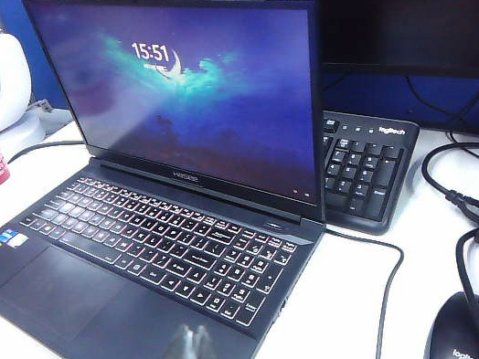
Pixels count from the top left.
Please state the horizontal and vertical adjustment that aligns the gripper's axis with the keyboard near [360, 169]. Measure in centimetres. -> To line the gripper up with the keyboard near [360, 169] in its own frame, it should move 15.3 centimetres right and 17.2 centimetres down.
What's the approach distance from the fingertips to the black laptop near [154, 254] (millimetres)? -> The approach depth from the fingertips to the black laptop near [154, 254] is about 268 millimetres.
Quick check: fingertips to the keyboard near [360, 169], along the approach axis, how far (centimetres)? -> For the fingertips to be even with the keyboard near [360, 169], the arm must advance 35.7 centimetres.
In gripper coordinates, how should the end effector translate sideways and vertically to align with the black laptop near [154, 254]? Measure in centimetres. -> Aligning the claw with the black laptop near [154, 254] in the tool frame takes 7.9 centimetres left and 22.7 centimetres down.
